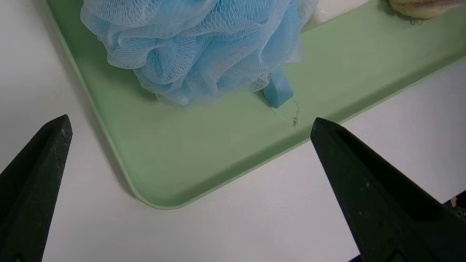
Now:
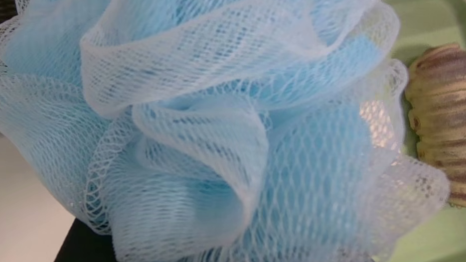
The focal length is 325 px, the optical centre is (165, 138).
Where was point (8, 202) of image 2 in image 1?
out of view
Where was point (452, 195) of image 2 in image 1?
[416, 5]
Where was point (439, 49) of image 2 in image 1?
out of view
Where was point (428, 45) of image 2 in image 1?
out of view
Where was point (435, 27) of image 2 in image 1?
out of view
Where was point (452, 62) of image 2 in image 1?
out of view
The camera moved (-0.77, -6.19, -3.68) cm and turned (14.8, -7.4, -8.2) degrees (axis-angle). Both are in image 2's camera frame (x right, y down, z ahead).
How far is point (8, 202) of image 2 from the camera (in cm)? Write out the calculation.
Same point in image 1: out of view, so can't triangulate
Depth ≈ 27.3 cm
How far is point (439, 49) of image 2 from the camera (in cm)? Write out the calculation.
Same point in image 1: out of view, so can't triangulate
Depth ≈ 29.9 cm
